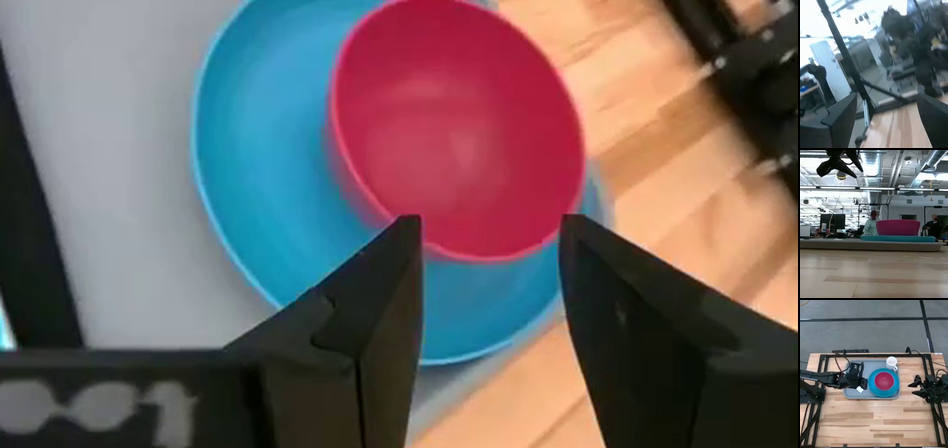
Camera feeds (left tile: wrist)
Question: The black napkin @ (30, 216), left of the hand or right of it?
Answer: Left.

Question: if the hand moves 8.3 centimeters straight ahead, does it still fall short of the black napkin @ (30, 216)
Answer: Yes.

